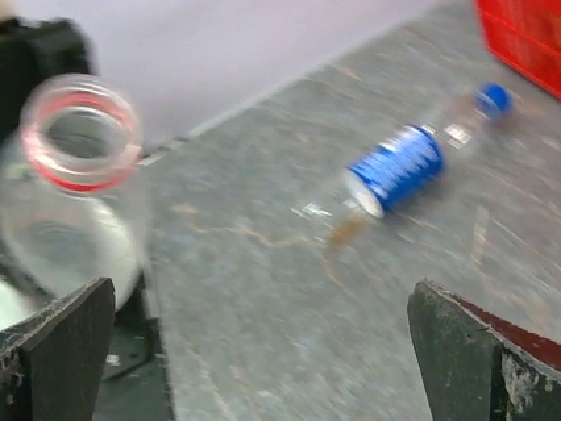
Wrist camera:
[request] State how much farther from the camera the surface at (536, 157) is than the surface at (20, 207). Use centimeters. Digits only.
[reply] 28.8
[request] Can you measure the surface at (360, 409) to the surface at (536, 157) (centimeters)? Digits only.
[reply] 28.8
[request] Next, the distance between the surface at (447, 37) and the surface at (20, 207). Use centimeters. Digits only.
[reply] 60.0
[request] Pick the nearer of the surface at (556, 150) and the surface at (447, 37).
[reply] surface at (556, 150)
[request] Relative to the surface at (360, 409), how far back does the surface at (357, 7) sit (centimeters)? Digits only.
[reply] 37.7
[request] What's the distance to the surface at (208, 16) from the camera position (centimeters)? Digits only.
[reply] 71.4
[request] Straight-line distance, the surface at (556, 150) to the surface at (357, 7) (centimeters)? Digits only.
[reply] 40.0
